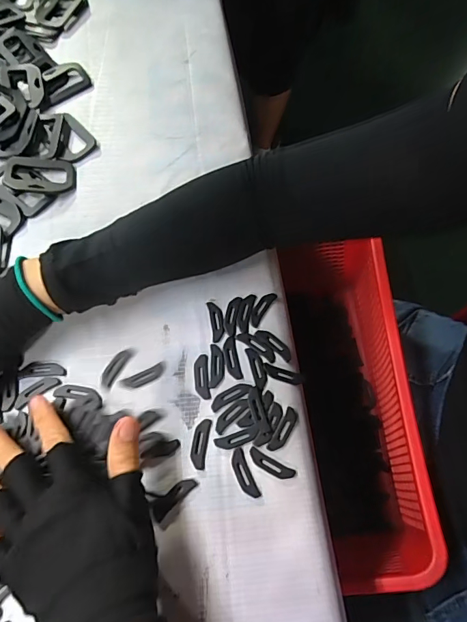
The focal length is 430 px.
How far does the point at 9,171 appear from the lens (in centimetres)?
40.3

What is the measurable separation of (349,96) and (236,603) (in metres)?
1.729

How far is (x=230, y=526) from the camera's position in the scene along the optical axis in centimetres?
29.3

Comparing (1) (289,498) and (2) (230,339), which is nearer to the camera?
(1) (289,498)

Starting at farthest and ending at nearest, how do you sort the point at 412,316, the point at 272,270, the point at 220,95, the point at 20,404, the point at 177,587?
the point at 412,316, the point at 220,95, the point at 272,270, the point at 20,404, the point at 177,587

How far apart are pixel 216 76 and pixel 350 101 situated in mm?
1354

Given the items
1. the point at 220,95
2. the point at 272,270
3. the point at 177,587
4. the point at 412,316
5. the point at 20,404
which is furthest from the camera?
the point at 412,316

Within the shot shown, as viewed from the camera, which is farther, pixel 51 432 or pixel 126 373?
pixel 126 373

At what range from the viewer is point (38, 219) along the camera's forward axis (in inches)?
15.67

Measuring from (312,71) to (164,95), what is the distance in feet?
3.546

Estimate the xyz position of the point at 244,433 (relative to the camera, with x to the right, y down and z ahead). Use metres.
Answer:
(0.008, 0.090, 0.317)

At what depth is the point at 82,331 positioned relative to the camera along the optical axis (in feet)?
1.150

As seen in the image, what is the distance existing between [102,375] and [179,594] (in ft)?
0.520

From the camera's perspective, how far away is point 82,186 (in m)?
0.410

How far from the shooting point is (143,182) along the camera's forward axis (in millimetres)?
417

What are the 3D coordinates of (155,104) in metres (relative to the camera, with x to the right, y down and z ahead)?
(-0.084, -0.223, 0.466)

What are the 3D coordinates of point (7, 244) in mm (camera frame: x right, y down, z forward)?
(-201, -59, 384)

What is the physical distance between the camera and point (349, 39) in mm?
1432

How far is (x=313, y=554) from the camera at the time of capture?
0.287m

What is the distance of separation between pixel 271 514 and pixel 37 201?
337mm

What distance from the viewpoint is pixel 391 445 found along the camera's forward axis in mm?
428

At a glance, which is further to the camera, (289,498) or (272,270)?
(272,270)
